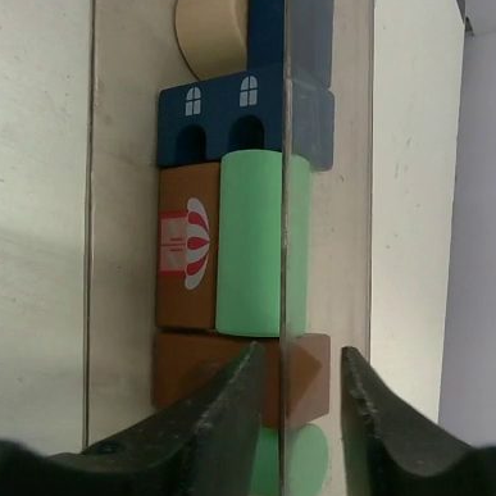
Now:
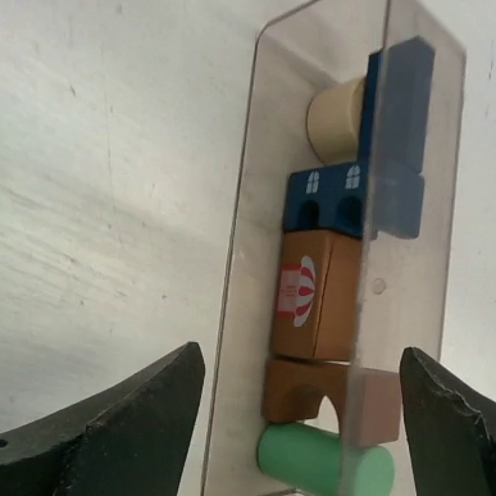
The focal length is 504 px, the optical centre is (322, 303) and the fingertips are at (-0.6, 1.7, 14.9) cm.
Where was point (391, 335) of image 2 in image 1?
[317, 288]
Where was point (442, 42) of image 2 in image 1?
out of view
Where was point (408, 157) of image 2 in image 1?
[316, 66]
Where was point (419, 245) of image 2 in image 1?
[334, 179]
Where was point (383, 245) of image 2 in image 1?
[301, 175]
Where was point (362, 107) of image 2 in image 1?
[247, 1]
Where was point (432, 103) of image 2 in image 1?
out of view
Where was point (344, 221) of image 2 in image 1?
[239, 149]
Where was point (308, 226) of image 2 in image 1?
[191, 159]
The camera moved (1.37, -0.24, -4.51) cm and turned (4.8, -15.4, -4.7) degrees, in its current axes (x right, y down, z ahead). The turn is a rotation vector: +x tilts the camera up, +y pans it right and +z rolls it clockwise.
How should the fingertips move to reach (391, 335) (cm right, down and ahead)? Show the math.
Match in image 1: (317, 288)
Lens distortion: small
Without the rotation = (317, 288) rotated by (-4.8, 15.4, 4.7) degrees = (455, 336)
Disparity in x = 455 - 391 = 64 px
Pixels from centre = 455 - 322 = 133 px
Depth = (focal length * move right - pixels from centre * move ahead) / disparity = (504 * 1.37 - 133 * (-4.51)) / 64 = (690.48 - (-599.83)) / 64 = 1290.31 / 64 = 20.2 cm
Right of the camera = (x - centre x) * depth / focal length = (391 - 322) * 20.2 / 504 = 2.8 cm
Down from the camera = (y - centre y) * depth / focal length = (335 - 303) * 20.2 / 504 = 1.3 cm
From the fingertips = (right, down, depth) - fingertips = (2.8, 1.3, 20.2) - (-0.6, 1.7, 14.9) = (3.4, -0.4, 5.3) cm
Between the fingers? no
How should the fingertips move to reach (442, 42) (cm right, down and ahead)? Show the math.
Match in image 1: out of view, so can't triangulate
Estimated depth ~ 22.3 cm
Right of the camera ~ 5.4 cm
Down from the camera ~ -11.7 cm
From the fingertips = (right, down, depth) - fingertips = (5.4, -11.7, 22.3) - (-0.6, 1.7, 14.9) = (6.0, -13.4, 7.4) cm
Between the fingers? no
